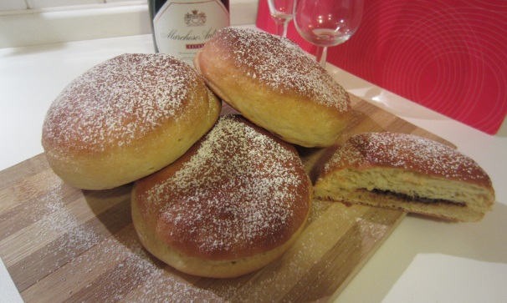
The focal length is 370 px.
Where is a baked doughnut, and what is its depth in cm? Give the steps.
Pixel: (223, 202)
Opposite edges: (141, 240), (302, 167)
Apparent span = √((302 − 141)² + (240 − 167)²) = 177 px
Physical span ≈ 9.0 cm
Depth = focal length × physical span / apparent span = 370 × 9.0 / 177 = 18.8 cm
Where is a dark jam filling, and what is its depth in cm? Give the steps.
Pixel: (418, 198)
Opposite edges: (371, 191), (465, 205)
Apparent span = √((465 − 371)² + (205 − 191)²) = 95 px
Physical span ≈ 5.7 cm
Depth = focal length × physical span / apparent span = 370 × 5.7 / 95 = 22.2 cm
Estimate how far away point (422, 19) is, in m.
0.30
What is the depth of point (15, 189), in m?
0.22
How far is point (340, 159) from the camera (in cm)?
22.5
